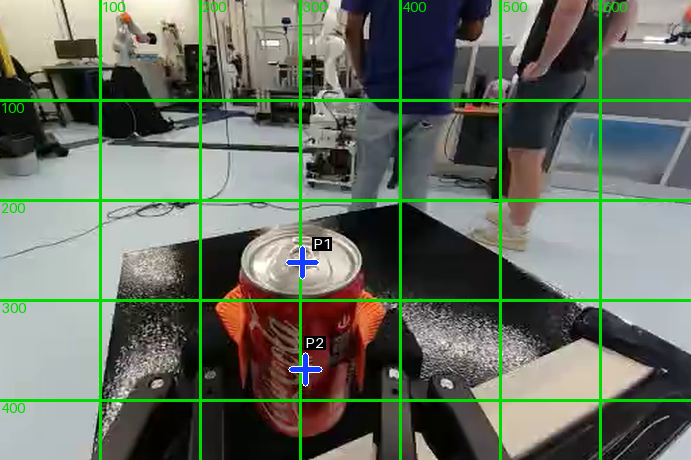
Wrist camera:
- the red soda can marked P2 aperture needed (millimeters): 49
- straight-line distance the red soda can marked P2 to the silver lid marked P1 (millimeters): 51
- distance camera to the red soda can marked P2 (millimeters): 152
